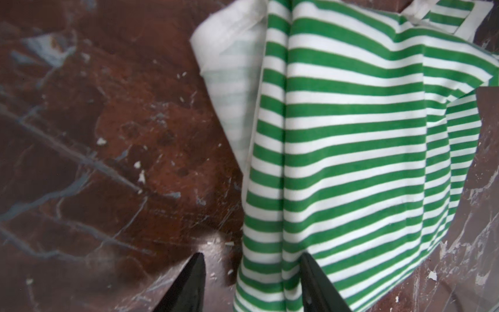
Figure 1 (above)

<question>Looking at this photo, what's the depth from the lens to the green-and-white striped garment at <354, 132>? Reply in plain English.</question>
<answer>Its depth is about 96 millimetres.</answer>
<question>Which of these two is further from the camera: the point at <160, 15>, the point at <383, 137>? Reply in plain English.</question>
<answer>The point at <383, 137> sits farther back.</answer>
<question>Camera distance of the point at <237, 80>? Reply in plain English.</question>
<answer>Depth: 81 millimetres.</answer>
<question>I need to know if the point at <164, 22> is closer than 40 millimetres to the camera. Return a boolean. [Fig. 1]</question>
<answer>false</answer>
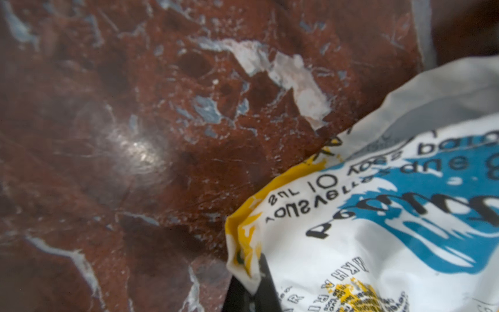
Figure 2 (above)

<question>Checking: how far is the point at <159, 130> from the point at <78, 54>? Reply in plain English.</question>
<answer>Estimated: 31 millimetres.</answer>
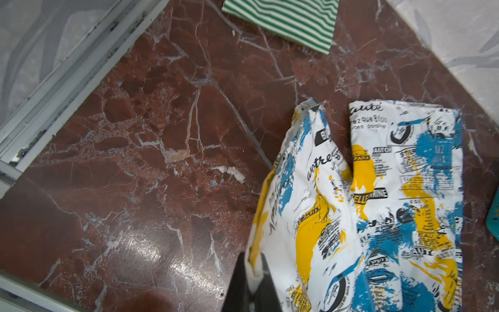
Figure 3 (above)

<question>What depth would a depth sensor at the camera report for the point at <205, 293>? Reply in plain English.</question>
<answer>About 289 millimetres from the camera.</answer>
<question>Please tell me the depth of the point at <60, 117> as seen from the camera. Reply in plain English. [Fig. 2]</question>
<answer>Close to 67 millimetres.</answer>
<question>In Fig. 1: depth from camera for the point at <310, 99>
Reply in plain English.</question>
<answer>The camera is 80 millimetres from the point at <310, 99>.</answer>
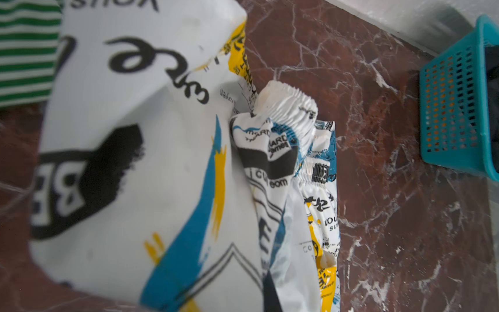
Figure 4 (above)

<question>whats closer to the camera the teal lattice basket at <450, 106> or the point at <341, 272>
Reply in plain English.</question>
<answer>The closer one is the point at <341, 272>.</answer>
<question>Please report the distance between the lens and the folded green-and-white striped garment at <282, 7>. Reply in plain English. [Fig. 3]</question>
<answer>314 millimetres, roughly.</answer>
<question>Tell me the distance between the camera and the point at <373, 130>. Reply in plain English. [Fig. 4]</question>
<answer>Roughly 343 millimetres from the viewpoint.</answer>
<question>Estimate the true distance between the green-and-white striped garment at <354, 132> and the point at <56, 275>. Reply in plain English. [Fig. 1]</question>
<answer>144 millimetres or so.</answer>
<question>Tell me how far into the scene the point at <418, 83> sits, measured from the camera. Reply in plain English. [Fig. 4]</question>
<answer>It's about 410 millimetres away.</answer>
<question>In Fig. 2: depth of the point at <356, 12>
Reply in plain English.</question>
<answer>Around 69 millimetres.</answer>
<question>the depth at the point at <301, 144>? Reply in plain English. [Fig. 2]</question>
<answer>82 millimetres, roughly.</answer>
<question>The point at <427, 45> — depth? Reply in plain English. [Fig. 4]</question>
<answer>Close to 467 millimetres.</answer>
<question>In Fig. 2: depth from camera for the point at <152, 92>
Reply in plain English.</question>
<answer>That's 68 millimetres.</answer>
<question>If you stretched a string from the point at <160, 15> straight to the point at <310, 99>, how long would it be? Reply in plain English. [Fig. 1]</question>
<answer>About 69 millimetres apart.</answer>
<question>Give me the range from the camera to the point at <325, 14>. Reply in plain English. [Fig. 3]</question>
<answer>Its depth is about 332 millimetres.</answer>
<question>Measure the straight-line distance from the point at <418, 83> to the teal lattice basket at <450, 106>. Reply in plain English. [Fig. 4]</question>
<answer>I get 96 millimetres.</answer>
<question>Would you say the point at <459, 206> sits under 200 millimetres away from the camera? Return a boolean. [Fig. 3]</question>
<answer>false</answer>
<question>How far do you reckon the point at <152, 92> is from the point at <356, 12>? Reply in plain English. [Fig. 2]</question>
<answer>Around 77 millimetres, point to point.</answer>
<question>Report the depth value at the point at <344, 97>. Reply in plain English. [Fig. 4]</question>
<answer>I'd say 321 millimetres.</answer>
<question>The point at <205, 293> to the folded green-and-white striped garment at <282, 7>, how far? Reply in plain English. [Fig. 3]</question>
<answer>They're about 430 millimetres apart.</answer>
